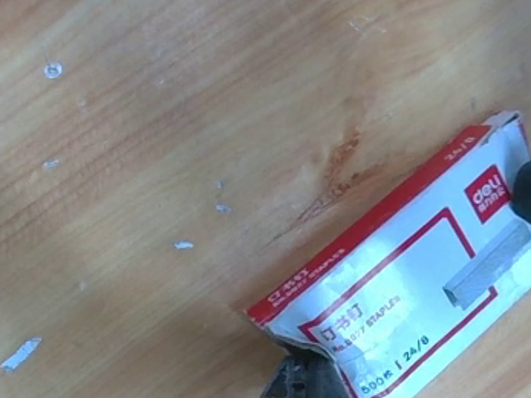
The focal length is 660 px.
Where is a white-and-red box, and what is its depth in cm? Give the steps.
Pixel: (413, 282)
Edges: (375, 205), (480, 332)
Span in the image = sqrt((480 - 375)^2 + (332 - 205)^2) = 165 px
Physical span ≈ 3.9 cm
Distance from the camera = focal length * physical span / span in the image = 660 * 3.9 / 165 = 15.6 cm
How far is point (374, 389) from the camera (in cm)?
14.8
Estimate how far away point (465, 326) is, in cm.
15.4
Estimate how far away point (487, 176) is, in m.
0.146
